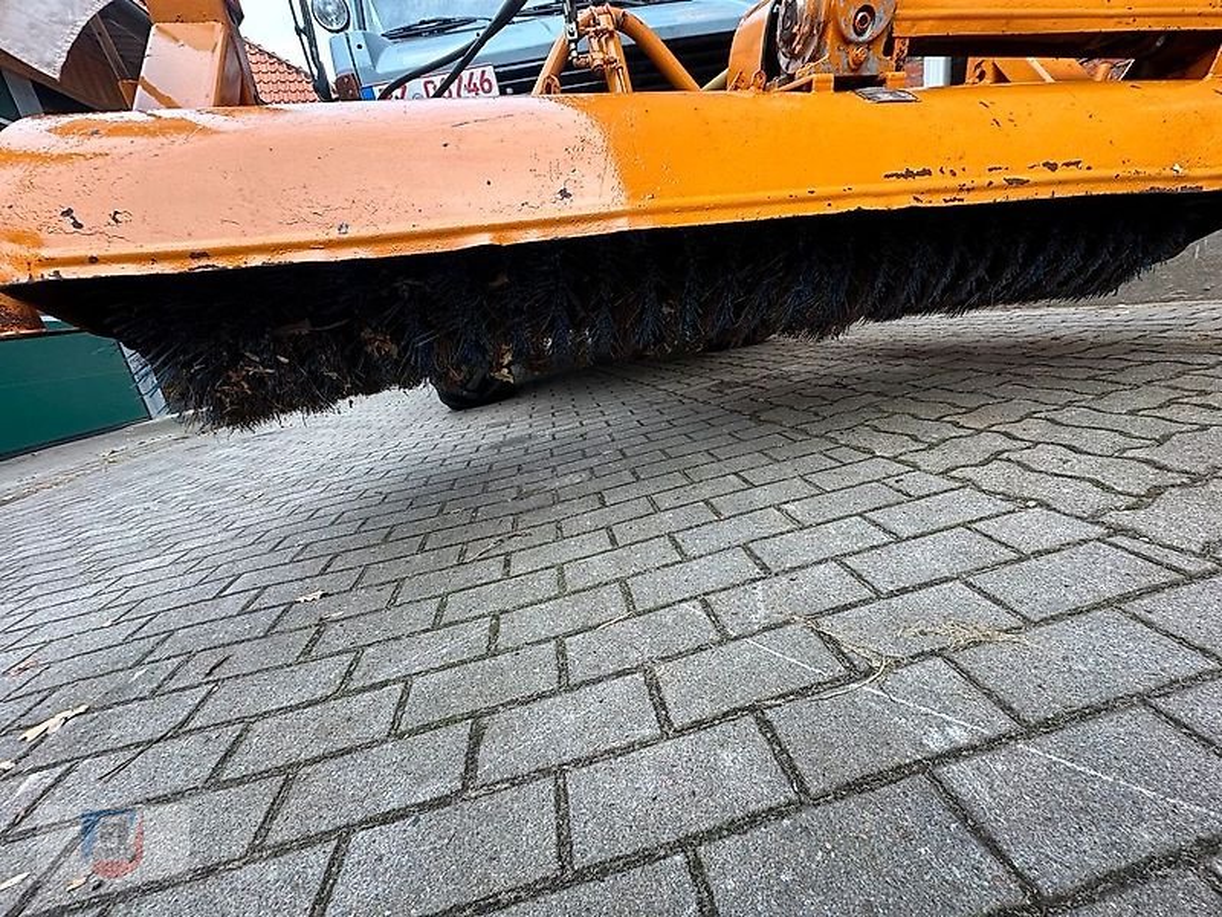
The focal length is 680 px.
Q: What's the biggest dimension of the license plate? [metres] Answer in JSON.
A: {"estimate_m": 0.50}
Q: i need the depth for the license plate
[metres] Answer in JSON.
A: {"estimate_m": 2.67}
